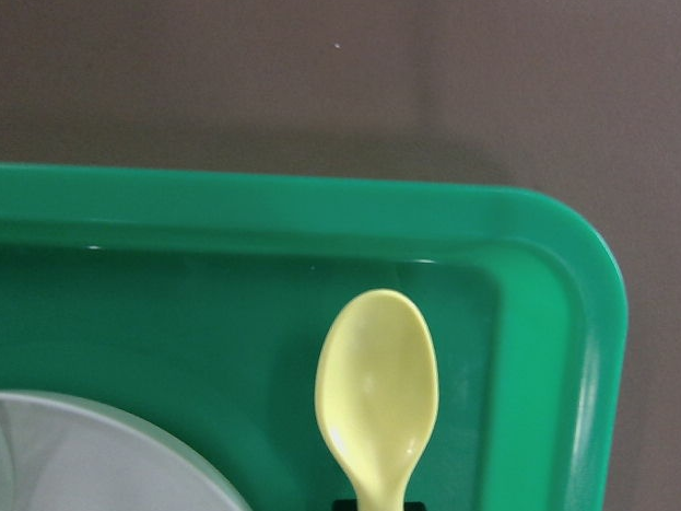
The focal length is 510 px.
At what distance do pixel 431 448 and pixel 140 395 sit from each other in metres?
0.101

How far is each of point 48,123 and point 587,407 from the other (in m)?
0.197

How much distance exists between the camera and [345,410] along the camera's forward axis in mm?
149

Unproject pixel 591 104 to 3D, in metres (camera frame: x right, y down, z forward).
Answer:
(0.079, -0.047, 0.159)

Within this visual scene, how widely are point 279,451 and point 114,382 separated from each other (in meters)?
0.061

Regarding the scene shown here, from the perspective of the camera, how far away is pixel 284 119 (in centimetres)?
15.7

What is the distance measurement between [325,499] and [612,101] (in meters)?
0.163

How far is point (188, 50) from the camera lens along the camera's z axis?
0.153 metres

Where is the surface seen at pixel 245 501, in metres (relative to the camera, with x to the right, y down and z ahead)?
(-0.031, 0.081, 0.167)

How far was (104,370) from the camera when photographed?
0.171m

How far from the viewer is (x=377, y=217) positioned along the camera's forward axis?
0.512 feet

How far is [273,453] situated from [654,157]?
159 mm

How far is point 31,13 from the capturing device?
0.498 feet

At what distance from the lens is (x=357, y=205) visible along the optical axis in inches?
6.10

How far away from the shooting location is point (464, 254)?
163mm

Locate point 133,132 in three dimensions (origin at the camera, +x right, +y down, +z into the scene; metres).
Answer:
(-0.064, -0.038, 0.157)

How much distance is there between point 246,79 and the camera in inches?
6.09

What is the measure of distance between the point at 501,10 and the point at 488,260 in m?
0.078
